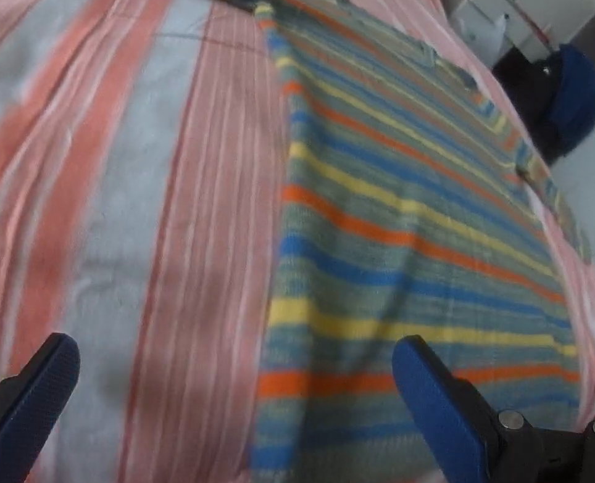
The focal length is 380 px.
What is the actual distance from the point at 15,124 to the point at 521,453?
19.6 centimetres

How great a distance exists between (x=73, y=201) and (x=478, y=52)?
2.006m

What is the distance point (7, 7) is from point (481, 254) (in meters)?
0.358

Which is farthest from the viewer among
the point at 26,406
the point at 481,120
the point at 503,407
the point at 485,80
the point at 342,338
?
the point at 485,80

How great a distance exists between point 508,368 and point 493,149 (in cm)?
31.6

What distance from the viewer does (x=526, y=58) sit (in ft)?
5.271

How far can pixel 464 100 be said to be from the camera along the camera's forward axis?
0.482 metres

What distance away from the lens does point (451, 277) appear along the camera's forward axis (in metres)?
0.230

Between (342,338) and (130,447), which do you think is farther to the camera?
(342,338)

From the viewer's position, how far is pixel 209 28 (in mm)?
219

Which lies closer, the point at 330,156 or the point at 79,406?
the point at 79,406

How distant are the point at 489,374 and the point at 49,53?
0.317 m

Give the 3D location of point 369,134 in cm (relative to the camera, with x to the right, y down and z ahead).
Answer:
(5.1, -7.3, 25.2)

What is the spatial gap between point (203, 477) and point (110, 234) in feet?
0.327

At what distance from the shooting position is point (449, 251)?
24.0cm

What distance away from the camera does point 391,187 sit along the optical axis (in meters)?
0.234

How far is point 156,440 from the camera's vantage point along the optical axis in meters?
0.115

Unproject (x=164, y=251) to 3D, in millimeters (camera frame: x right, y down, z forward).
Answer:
(-50, 4, 137)

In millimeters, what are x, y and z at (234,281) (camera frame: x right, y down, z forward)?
(-25, 16, 149)

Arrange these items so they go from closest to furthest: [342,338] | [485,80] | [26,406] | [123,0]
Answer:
[26,406] < [342,338] < [123,0] < [485,80]

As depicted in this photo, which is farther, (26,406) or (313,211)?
(313,211)

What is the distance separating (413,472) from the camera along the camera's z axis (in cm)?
17.7

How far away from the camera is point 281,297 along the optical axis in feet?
0.499
